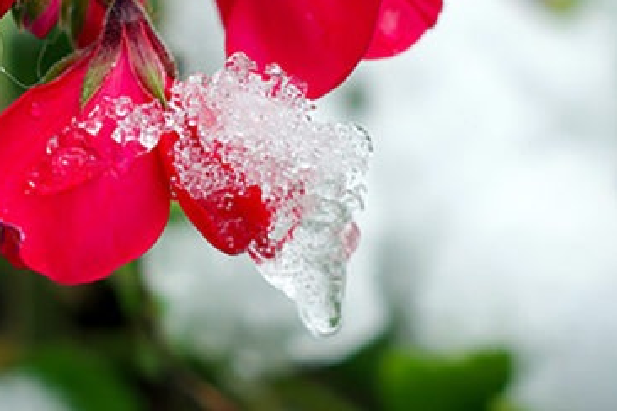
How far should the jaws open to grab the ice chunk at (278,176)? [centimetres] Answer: 1.5 centimetres
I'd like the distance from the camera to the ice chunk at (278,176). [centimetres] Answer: 16.3 centimetres
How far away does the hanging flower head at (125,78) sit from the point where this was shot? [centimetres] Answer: 17.0 centimetres
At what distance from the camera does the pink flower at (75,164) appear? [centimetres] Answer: 16.1 centimetres
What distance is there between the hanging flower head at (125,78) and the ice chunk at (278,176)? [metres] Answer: 0.017 metres
